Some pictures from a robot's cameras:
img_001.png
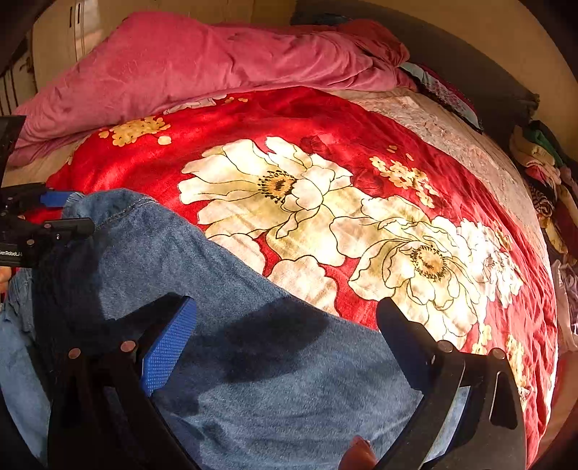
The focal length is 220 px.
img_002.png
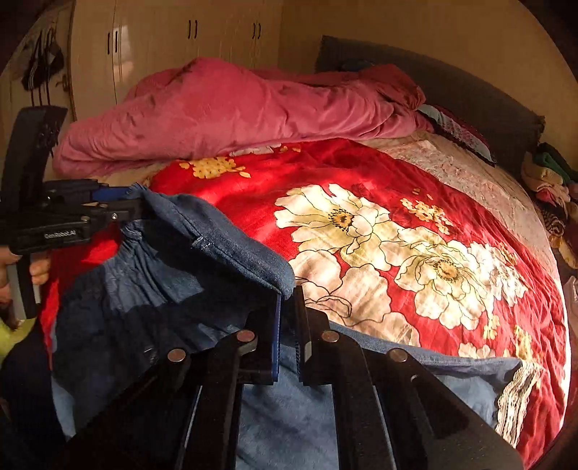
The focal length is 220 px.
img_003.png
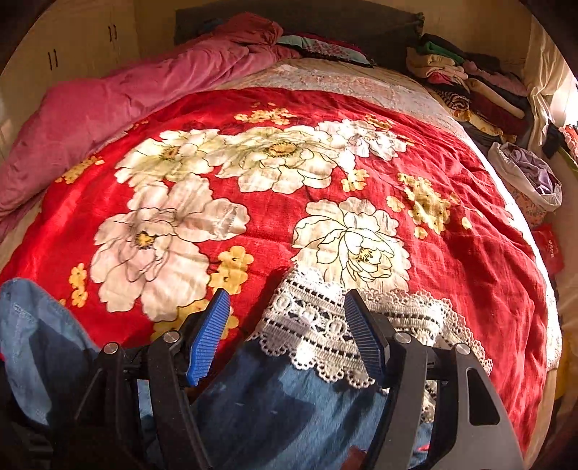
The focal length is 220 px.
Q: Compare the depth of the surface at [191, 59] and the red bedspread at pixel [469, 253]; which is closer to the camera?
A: the red bedspread at pixel [469, 253]
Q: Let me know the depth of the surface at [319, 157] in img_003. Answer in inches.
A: 10.0 inches
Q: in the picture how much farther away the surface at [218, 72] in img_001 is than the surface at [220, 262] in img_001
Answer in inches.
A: 6.6 inches
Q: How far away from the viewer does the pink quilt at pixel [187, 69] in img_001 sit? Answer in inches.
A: 10.0 inches
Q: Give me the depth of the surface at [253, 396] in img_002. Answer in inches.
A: 4.7 inches
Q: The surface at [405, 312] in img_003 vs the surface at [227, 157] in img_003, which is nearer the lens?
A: the surface at [405, 312] in img_003
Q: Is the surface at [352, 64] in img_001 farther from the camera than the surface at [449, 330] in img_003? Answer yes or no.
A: yes
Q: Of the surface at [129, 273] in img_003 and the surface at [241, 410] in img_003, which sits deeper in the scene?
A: the surface at [129, 273] in img_003
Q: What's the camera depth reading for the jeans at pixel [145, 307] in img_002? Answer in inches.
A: 6.2 inches
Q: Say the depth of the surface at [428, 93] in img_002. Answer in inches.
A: 44.8 inches
